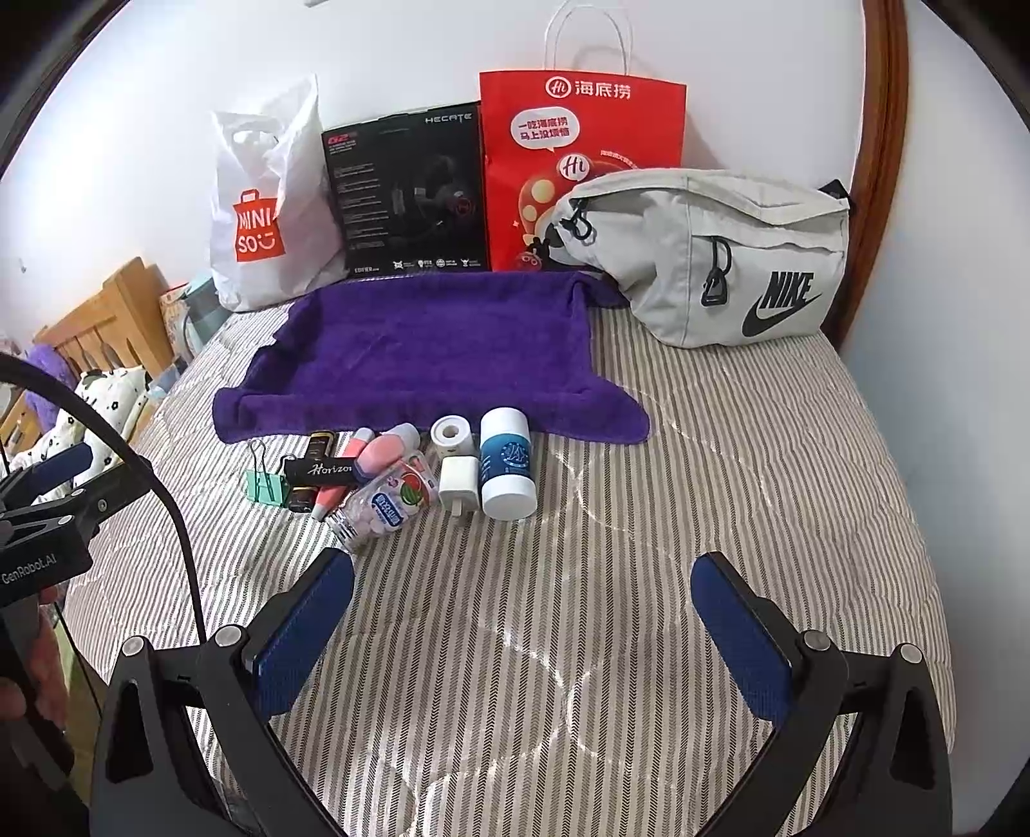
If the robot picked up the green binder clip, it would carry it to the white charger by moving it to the right in the frame.
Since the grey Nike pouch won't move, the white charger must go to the right in the image to meet it.
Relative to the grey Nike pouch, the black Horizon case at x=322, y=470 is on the left in the image.
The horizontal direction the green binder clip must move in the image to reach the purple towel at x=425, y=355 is right.
